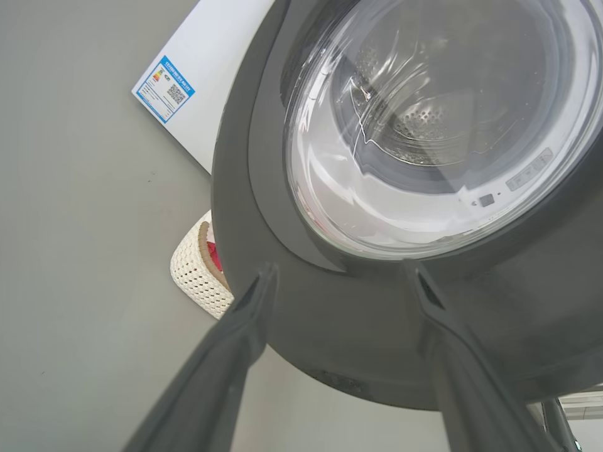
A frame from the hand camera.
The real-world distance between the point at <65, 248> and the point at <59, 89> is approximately 26.5 centimeters.
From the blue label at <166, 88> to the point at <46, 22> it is 21.5 centimeters.
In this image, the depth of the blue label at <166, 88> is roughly 56.8 centimeters.
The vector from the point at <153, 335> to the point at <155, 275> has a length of 10.6 centimeters.
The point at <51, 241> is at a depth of 47.7 centimeters.
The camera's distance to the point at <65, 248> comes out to 48.9 centimeters.
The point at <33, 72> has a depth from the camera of 51.1 centimeters.
